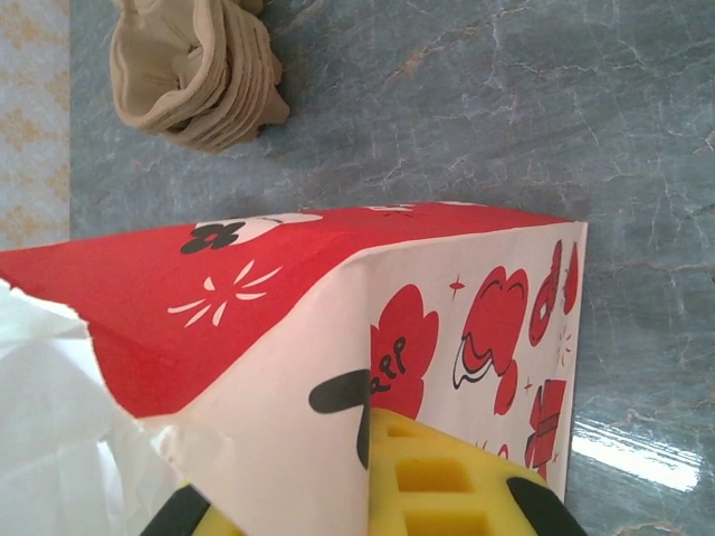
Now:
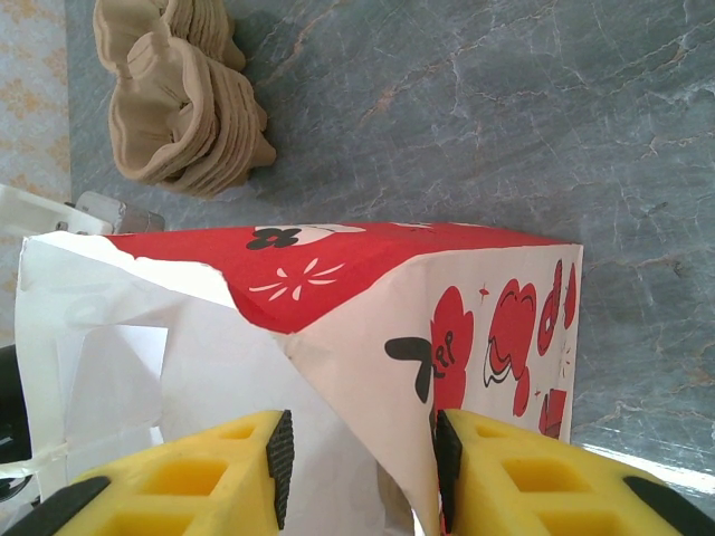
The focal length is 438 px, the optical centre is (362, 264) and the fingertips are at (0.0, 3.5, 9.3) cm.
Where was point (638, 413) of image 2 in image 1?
[650, 423]
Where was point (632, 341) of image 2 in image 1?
[655, 349]
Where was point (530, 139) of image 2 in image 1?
[570, 120]
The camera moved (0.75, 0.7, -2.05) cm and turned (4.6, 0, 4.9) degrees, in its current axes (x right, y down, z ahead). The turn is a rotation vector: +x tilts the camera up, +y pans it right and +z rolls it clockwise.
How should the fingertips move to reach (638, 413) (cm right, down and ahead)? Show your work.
Same point in image 1: (650, 423)
Lens distortion: small
With the camera's turn undone = (650, 423) rotated by (-4.6, 0, -4.9) degrees = (673, 438)
Parallax in x = 673 - 638 = 35 px
Pixels from centre = 673 - 362 = 311 px
Depth = (focal length * move right - pixels from centre * move ahead) / parallax = (438 * 0.75 - 311 * (-2.05)) / 35 = (328.5 - (-637.55)) / 35 = 966.05 / 35 = 27.6 cm
Right of the camera ≈ 17.6 cm
Down from the camera ≈ 9.5 cm
From the fingertips = (right, down, depth) - fingertips = (17.6, 9.5, 27.6) - (0.0, 3.5, 9.3) = (17.6, 6.0, 18.3) cm
Between the fingers? no
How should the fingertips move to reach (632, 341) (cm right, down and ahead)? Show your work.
Same point in image 1: (655, 349)
Lens distortion: small
With the camera's turn undone = (655, 349) rotated by (-4.6, 0, -4.9) degrees = (668, 360)
Parallax in x = 668 - 632 = 36 px
Pixels from centre = 668 - 362 = 306 px
Depth = (focal length * move right - pixels from centre * move ahead) / parallax = (438 * 0.75 - 306 * (-2.05)) / 36 = (328.5 - (-627.3)) / 36 = 955.8 / 36 = 26.5 cm
Right of the camera ≈ 16.6 cm
Down from the camera ≈ 4.7 cm
From the fingertips = (right, down, depth) - fingertips = (16.6, 4.7, 26.5) - (0.0, 3.5, 9.3) = (16.6, 1.2, 17.2) cm
Between the fingers? no
